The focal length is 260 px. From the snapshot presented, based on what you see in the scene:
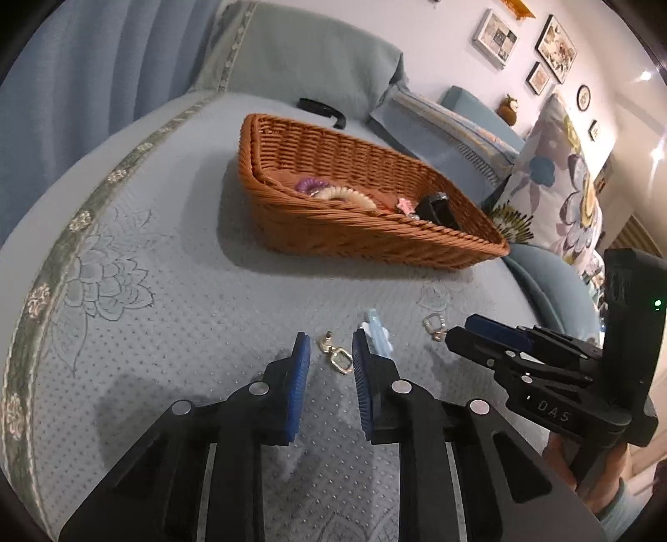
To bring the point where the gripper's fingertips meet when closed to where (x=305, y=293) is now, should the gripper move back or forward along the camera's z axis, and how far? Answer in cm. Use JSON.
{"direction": "forward", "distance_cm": 4.5}

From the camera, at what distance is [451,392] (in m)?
0.158

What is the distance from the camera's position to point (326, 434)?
11.4 centimetres

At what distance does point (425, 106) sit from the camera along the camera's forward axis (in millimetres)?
722

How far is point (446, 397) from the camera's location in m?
0.153

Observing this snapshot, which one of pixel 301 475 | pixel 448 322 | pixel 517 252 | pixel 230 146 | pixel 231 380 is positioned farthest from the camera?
pixel 517 252

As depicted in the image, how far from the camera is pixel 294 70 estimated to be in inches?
29.66

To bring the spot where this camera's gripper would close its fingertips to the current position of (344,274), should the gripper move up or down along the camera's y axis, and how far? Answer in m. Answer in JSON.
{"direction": "up", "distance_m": 0.036}

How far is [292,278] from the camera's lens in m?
0.180

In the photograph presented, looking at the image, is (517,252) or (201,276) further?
(517,252)

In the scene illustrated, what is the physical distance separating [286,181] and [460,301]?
0.217 meters

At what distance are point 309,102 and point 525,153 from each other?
2.401 feet

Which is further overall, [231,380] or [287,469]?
[231,380]

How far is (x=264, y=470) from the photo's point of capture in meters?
0.091

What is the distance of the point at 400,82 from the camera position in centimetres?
89.2

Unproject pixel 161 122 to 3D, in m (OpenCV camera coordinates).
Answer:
(-0.314, -0.281, 0.328)

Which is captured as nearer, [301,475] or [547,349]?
[301,475]

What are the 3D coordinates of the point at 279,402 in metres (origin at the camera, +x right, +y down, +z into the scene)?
(-0.016, 0.038, 0.069)

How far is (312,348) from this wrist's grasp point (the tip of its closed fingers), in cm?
2.2

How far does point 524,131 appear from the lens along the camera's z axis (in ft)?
4.160

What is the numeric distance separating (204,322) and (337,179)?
23.5 centimetres

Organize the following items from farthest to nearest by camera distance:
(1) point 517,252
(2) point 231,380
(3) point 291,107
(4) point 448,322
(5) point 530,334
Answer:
(3) point 291,107
(1) point 517,252
(4) point 448,322
(5) point 530,334
(2) point 231,380

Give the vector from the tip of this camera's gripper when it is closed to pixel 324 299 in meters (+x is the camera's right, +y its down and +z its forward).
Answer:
(-0.006, -0.018, 0.047)

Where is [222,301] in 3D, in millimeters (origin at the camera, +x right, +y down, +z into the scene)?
(-67, 15, 146)

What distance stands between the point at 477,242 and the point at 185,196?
27.0cm

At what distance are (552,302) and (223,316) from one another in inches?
19.13

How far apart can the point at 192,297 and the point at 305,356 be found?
0.089 m
